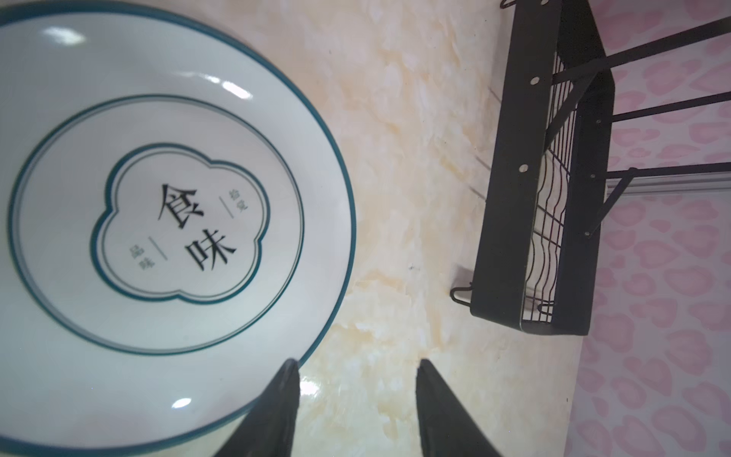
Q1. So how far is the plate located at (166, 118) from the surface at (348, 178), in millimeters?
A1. About 109 millimeters.

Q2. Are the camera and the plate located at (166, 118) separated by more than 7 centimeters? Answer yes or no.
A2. Yes.

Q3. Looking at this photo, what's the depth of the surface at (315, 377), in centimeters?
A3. About 20.2 centimeters.

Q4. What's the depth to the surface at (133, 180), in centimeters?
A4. About 12.9 centimeters.

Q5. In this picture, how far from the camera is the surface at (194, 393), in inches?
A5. About 5.6 inches.

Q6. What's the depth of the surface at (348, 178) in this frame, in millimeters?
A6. About 184 millimeters.

